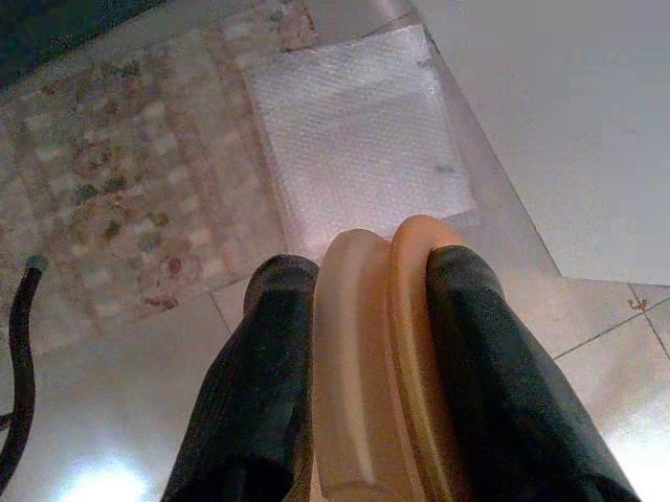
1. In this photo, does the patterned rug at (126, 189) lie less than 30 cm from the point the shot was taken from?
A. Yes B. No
B. No
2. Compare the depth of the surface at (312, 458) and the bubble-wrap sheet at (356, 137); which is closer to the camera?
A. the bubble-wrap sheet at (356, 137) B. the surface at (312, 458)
B. the surface at (312, 458)
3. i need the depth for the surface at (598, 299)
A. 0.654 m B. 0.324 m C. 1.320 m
A. 0.654 m
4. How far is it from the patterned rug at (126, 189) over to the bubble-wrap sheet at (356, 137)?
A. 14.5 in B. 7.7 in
A. 14.5 in
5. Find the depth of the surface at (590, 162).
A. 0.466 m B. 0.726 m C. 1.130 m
A. 0.466 m
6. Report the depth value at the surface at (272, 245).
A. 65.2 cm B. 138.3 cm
A. 65.2 cm
